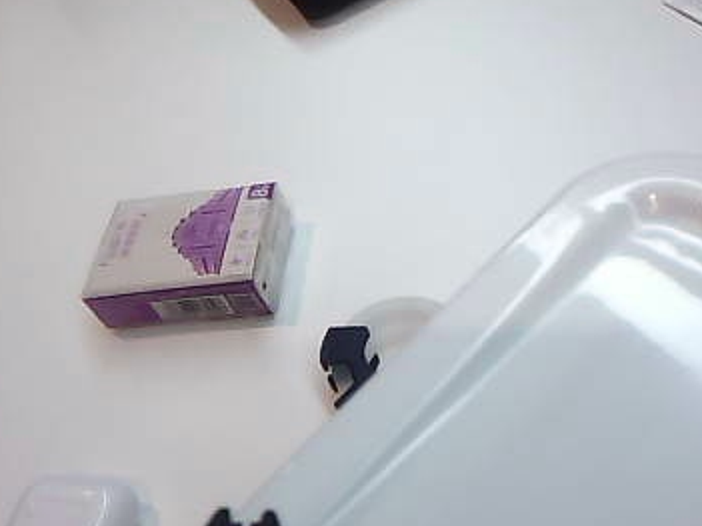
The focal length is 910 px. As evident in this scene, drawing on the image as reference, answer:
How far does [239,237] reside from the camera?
13.85 inches

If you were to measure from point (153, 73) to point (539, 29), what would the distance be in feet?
0.705

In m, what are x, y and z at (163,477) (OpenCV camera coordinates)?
(-0.066, 0.074, 0.323)

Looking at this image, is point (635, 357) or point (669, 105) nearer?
point (635, 357)

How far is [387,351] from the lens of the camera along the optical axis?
12.50 inches

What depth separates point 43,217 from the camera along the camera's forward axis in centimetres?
44.4

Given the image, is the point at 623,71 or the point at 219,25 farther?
the point at 219,25

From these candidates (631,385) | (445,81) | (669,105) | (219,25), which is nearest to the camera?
(631,385)

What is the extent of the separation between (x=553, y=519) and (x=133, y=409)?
0.164m

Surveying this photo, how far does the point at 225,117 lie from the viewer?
0.457 m

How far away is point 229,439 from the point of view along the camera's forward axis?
0.326 metres

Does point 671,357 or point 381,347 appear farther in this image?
point 381,347

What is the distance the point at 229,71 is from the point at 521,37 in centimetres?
15.7

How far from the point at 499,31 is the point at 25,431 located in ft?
0.916

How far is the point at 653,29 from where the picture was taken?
16.07 inches

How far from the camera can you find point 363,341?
31.5 centimetres

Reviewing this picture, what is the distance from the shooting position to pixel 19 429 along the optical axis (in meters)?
0.357

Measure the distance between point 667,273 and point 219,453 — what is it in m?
0.163

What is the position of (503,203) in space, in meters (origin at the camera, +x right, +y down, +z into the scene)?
(0.061, -0.024, 0.363)

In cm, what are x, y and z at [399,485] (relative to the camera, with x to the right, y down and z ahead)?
(1.4, 6.6, 27.7)

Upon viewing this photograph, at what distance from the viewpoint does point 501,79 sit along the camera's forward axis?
41.5 centimetres

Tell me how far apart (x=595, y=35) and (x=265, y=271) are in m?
0.193

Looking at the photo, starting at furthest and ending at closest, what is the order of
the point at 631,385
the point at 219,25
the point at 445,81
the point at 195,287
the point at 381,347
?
the point at 219,25, the point at 445,81, the point at 195,287, the point at 381,347, the point at 631,385
